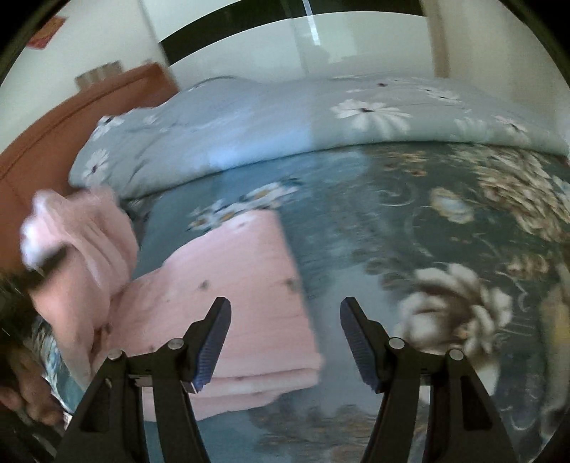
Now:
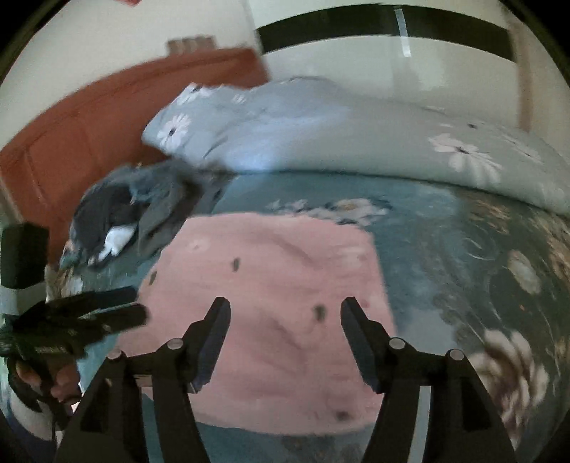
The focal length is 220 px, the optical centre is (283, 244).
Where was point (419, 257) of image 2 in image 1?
[332, 221]
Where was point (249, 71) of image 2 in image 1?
[157, 86]
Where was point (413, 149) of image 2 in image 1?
[315, 122]
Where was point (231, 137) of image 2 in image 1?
[149, 158]
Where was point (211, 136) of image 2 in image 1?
[130, 163]
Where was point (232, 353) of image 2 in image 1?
hidden
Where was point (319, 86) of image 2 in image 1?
[226, 84]
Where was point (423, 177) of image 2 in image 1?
[330, 146]
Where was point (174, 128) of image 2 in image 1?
[95, 164]
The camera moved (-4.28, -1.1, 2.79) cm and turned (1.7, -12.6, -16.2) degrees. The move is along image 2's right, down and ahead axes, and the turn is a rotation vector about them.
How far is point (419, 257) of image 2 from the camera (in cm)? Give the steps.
Same point in image 1: (332, 221)
Lens distortion: too large to triangulate
Estimated depth ≈ 24.7 cm
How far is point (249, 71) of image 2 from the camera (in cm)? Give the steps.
Same point in image 1: (157, 86)
Lens distortion: too large to triangulate
Estimated depth ≈ 104.5 cm
